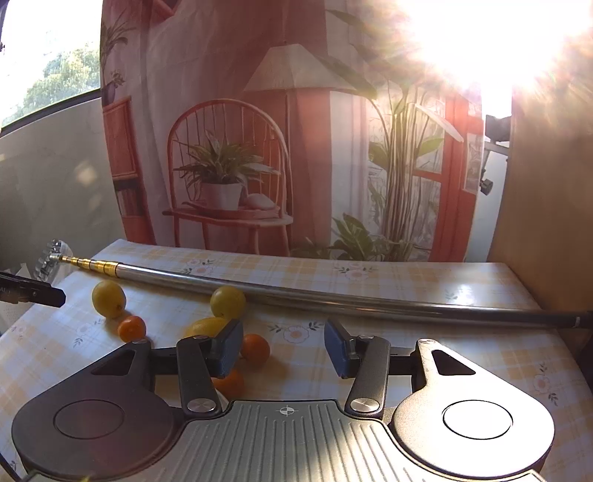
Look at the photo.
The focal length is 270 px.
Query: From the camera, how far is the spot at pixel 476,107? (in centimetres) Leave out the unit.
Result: 46.3
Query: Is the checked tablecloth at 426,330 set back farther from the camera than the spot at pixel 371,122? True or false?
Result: False
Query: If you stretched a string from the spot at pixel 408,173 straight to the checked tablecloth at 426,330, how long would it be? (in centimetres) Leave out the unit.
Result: 43.7
